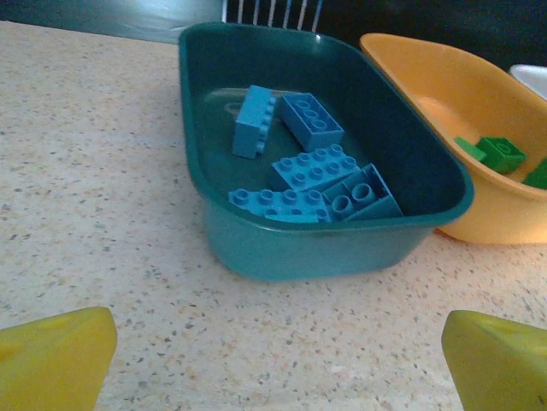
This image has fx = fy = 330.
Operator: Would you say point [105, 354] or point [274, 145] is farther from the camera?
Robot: point [274, 145]
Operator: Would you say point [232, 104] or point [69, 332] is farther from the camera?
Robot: point [232, 104]
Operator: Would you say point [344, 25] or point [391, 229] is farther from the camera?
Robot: point [344, 25]
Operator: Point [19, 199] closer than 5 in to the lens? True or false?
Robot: False
